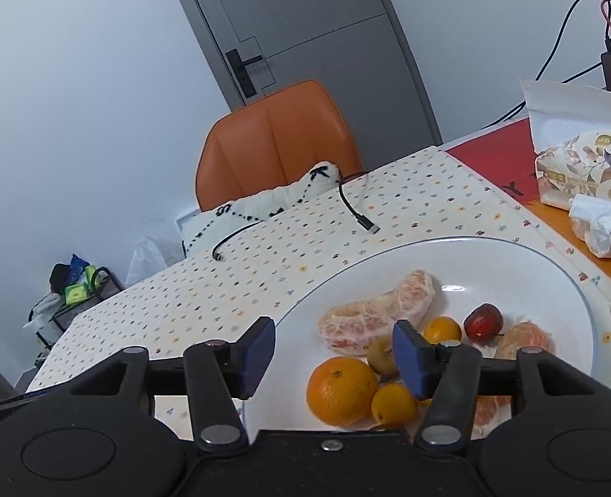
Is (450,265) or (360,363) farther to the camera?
(450,265)

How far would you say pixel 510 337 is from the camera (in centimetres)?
18.4

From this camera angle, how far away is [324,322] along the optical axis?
0.884 ft

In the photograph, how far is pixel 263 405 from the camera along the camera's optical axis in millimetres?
216

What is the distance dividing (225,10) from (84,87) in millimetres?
782

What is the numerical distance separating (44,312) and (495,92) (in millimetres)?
2409

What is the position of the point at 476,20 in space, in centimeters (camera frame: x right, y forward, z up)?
(53.0, 94.0, 71.9)

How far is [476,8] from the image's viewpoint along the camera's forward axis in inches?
35.45

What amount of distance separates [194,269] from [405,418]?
438mm

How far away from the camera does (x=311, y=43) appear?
1.538 m

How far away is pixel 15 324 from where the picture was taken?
1.988 m

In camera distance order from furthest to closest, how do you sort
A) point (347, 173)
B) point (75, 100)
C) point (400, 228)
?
point (75, 100) → point (347, 173) → point (400, 228)

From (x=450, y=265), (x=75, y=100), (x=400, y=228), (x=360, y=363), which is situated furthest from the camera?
(x=75, y=100)

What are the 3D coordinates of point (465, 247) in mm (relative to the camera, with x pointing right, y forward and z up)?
(113, 251, 0)

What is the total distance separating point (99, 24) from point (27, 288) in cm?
160.5

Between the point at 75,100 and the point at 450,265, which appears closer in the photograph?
the point at 450,265

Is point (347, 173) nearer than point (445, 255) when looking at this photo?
No

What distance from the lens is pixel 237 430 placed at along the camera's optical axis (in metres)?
0.060

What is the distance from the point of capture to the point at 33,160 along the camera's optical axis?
1.601m

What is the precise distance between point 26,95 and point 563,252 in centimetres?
221.6

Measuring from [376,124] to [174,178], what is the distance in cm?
102.0

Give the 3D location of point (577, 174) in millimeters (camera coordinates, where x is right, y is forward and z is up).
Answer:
(225, 249, 60)

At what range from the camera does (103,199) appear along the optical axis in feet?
5.735
